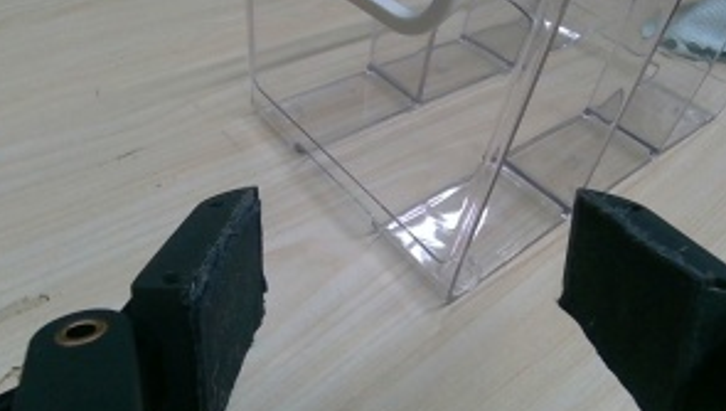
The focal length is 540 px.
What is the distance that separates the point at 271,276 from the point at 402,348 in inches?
2.25

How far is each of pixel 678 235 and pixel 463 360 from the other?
12.4 cm

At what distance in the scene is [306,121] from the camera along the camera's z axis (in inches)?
10.93

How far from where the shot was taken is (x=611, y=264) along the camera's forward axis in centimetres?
8.7

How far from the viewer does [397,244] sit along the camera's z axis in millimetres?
227

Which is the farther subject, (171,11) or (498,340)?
(171,11)

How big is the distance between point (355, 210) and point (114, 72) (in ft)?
0.527

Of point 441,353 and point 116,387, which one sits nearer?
point 116,387

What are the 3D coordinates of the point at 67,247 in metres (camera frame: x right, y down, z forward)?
(-0.116, 0.016, 0.210)

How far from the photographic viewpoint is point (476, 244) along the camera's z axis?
9.09 inches

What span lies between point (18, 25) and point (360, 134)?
0.714 feet

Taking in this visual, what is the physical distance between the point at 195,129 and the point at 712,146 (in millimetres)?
284

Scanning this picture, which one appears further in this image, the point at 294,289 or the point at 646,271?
the point at 294,289

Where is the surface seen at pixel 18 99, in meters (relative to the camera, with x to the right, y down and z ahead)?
(-0.173, -0.053, 0.267)

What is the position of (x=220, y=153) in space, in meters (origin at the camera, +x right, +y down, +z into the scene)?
(-0.068, -0.025, 0.255)

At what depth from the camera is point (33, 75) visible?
282 millimetres

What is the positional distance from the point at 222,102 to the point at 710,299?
0.253 m

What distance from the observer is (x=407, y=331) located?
19.9cm

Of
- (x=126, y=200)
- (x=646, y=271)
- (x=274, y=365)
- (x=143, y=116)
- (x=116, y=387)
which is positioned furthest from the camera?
(x=143, y=116)

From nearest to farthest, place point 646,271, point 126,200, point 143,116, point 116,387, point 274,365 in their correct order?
point 116,387 → point 646,271 → point 274,365 → point 126,200 → point 143,116

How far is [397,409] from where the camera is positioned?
179mm

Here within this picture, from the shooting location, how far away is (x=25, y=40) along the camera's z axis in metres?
0.304

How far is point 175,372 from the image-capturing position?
70 millimetres
